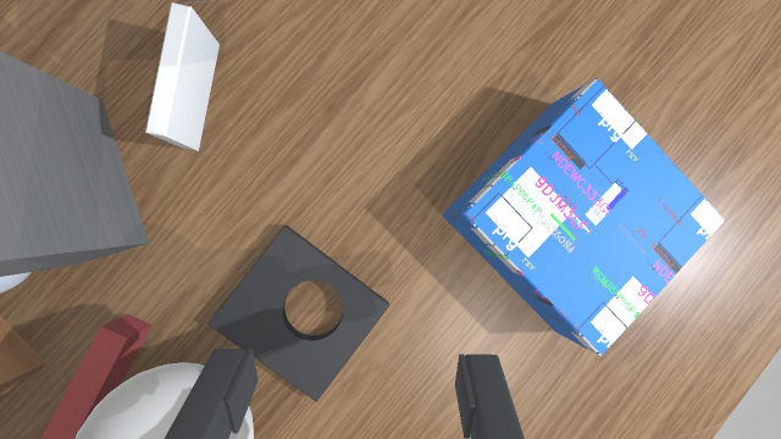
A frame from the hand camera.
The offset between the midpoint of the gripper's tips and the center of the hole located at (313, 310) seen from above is 0.021m.
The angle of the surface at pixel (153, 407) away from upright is 39°.
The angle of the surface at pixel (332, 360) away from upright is 90°.
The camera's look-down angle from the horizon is 84°.
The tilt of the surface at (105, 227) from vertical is 0°.
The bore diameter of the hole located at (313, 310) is 0.030m.
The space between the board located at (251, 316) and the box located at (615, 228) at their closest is 0.053m.
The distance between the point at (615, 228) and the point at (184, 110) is 0.200m.
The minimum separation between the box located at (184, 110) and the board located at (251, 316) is 0.057m.
